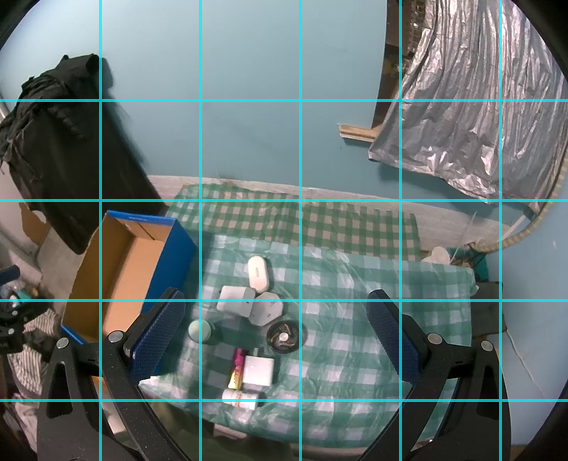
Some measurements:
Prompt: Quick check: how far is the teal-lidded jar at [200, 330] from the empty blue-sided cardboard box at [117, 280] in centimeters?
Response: about 29.9 centimetres

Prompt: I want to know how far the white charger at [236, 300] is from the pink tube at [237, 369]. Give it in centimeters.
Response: about 12.5 centimetres

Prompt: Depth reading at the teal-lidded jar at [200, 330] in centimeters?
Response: about 31.1 centimetres

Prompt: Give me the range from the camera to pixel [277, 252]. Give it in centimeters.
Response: about 44.8 centimetres

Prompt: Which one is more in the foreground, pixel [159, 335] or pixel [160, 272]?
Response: pixel [159, 335]

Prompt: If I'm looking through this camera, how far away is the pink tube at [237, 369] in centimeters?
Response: about 31.8 centimetres

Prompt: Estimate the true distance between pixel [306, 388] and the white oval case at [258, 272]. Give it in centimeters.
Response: about 23.4 centimetres

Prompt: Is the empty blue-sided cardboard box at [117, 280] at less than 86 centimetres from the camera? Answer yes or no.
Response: yes

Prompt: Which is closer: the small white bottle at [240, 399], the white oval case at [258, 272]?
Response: the small white bottle

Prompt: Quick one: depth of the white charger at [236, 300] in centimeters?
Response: about 35.3 centimetres

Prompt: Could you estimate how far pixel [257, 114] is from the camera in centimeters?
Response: about 66.5 centimetres

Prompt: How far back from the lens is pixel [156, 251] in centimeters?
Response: about 47.2 centimetres

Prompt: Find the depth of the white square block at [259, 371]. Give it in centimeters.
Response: about 30.2 centimetres

